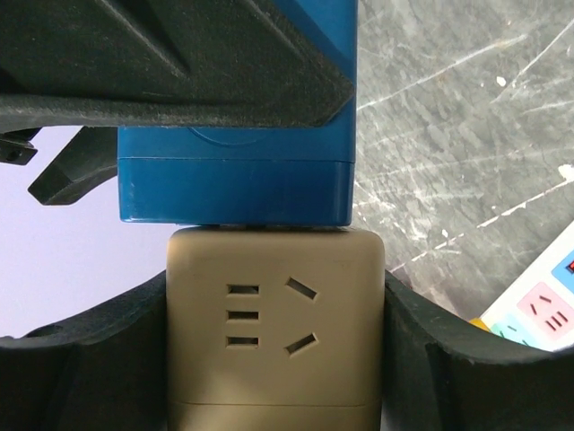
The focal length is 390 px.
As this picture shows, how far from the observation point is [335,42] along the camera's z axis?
0.305ft

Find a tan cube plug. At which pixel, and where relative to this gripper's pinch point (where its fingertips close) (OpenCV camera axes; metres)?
(276, 332), offset (-0.002, 0.010, -0.054)

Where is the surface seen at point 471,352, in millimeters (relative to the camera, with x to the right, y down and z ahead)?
(30, 22, 61)

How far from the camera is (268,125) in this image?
87 millimetres

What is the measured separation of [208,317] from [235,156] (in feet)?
0.132

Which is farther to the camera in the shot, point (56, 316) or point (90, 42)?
point (56, 316)

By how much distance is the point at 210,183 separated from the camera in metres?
0.097

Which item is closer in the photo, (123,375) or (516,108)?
(123,375)

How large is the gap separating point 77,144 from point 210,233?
95 mm

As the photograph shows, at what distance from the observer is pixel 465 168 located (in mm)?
320

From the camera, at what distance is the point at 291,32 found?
0.085 meters

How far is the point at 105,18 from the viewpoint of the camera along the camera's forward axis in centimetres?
8.5

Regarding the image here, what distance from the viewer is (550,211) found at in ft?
0.874

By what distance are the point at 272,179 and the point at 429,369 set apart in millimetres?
55

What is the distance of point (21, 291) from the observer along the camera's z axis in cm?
62.1

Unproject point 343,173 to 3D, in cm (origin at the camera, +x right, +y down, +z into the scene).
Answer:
(1.4, -1.0, 9.6)

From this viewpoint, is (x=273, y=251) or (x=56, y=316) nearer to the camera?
(x=273, y=251)

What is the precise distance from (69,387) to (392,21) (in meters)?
0.375
